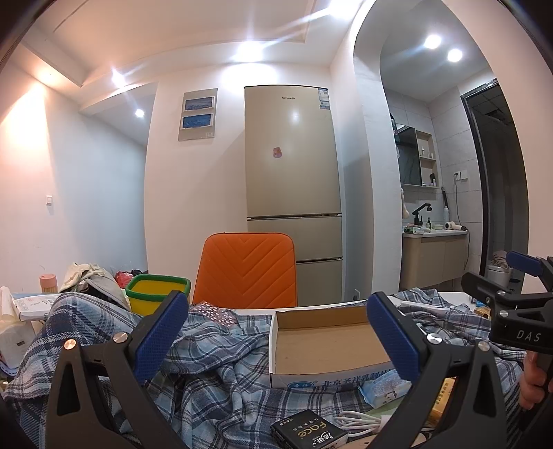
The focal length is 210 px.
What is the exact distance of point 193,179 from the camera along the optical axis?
5.142 feet

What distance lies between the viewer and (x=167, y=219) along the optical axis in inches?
61.82

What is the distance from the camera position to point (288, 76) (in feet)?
5.131

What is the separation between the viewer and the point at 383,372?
20.5 cm

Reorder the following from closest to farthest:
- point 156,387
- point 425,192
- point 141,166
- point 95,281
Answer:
point 156,387 < point 95,281 < point 425,192 < point 141,166

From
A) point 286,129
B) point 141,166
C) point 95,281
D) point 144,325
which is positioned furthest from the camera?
point 141,166

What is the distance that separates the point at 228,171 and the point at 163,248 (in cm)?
82.7

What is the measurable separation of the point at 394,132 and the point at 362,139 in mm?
314

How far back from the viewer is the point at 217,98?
1538 mm

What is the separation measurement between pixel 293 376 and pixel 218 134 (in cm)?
172.2

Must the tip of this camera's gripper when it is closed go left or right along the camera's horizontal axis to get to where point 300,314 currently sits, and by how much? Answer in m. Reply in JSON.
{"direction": "right", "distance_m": 0.049}

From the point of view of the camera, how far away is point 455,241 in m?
1.282

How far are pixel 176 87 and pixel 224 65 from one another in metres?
0.494

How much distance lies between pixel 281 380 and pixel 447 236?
1.721m

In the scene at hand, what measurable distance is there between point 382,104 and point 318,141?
675mm

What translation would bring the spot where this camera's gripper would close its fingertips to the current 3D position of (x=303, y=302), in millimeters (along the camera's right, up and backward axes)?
(157, -370, -1022)

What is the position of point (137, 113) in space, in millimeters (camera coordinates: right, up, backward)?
(-1791, 1516, -1998)

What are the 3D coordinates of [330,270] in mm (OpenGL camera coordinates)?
(307, -224, -1156)

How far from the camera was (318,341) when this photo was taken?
0.337m

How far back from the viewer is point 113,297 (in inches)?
12.36

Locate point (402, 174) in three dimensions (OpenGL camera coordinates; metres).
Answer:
(1.160, 0.512, -1.654)

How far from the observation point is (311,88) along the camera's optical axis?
109.5cm

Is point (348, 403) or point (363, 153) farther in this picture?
point (363, 153)

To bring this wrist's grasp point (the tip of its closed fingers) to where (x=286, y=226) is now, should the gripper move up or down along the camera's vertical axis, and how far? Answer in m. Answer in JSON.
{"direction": "up", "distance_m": 0.058}

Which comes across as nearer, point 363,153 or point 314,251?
point 314,251

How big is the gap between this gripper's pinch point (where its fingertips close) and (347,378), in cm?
18.8
